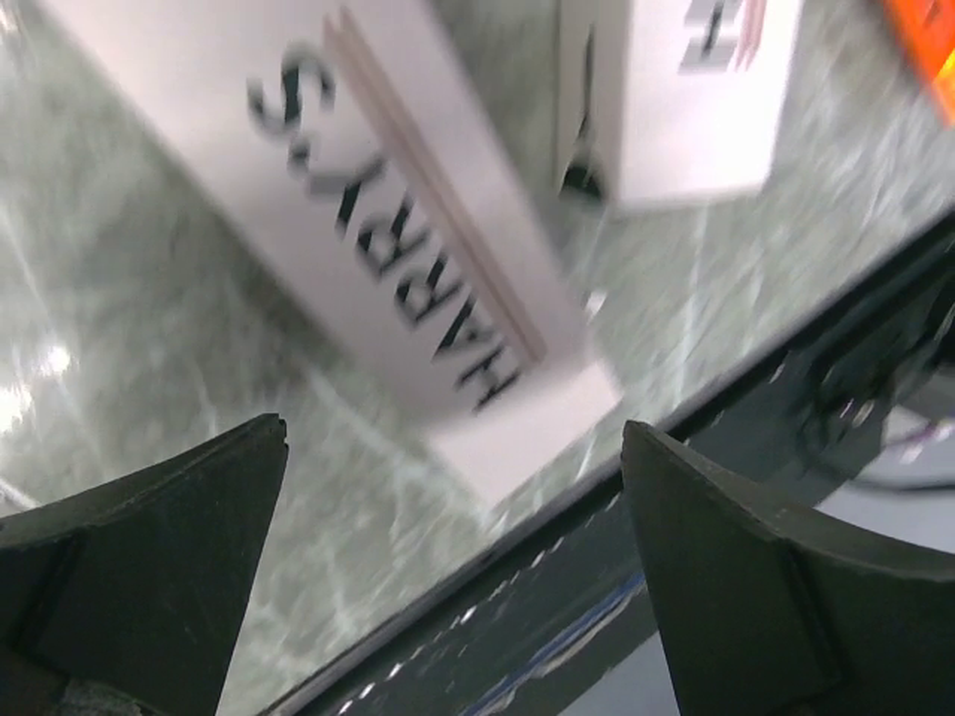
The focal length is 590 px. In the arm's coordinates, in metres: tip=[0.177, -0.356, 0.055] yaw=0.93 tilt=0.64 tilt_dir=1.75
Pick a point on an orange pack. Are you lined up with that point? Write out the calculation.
Orange pack: pixel (927, 44)
Spot straight below the gripper: (438, 415)
Error right in the image ≈ 0.188 m
Error up in the image ≈ 0.097 m
Image right, in the arm's axes = (cos(yaw), sin(yaw)) = (cos(0.93), sin(0.93)) = (0.598, 0.802)
Image up, in the arm's axes = (-sin(yaw), cos(yaw)) = (-0.802, 0.598)
Move = error right × image right + error up × image up = 0.188 × (0.598, 0.802) + 0.097 × (-0.802, 0.598) = (0.035, 0.209) m
Target = tip + move = (0.177, -0.356) + (0.035, 0.209) = (0.212, -0.147) m
Length of the move = √(0.035² + 0.209²) = 0.212 m
Lined up (within 0.02 m)? 0.212 ≥ 0.02, so no
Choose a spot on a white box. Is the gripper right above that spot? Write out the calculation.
White box: pixel (672, 82)
Spot straight below the gripper: (438, 415)
Error right in the image ≈ 0.063 m
Error up in the image ≈ 0.082 m
Image right, in the arm's axes = (cos(yaw), sin(yaw)) = (cos(0.93), sin(0.93)) = (0.598, 0.802)
Image up, in the arm's axes = (-sin(yaw), cos(yaw)) = (-0.802, 0.598)
Move = error right × image right + error up × image up = 0.063 × (0.598, 0.802) + 0.082 × (-0.802, 0.598) = (-0.028, 0.100) m
Target = tip + move = (0.177, -0.356) + (-0.028, 0.100) = (0.149, -0.256) m
Length of the move = √((-0.028)² + 0.100²) = 0.104 m
Lined up (within 0.02 m)? 0.104 ≥ 0.02, so no
